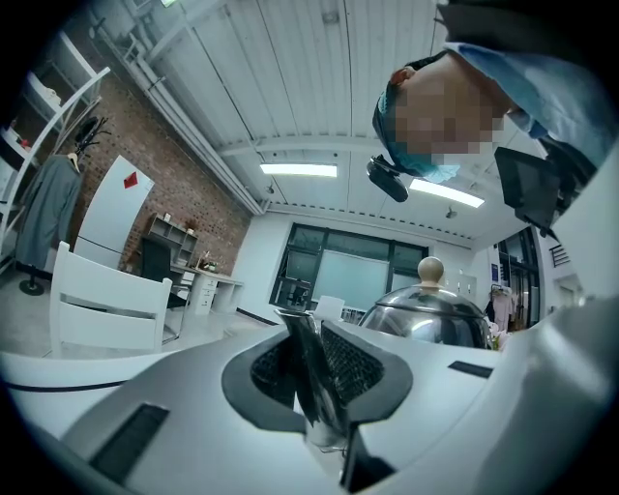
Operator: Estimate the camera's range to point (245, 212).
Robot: 347.8 cm.
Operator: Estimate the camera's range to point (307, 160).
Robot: 213.5 cm.
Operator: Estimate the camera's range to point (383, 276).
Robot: 316.1 cm.
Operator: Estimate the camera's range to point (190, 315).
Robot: 180.2 cm.
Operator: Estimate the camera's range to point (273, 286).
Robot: 326.9 cm.
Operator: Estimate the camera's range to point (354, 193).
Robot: 263.6 cm.
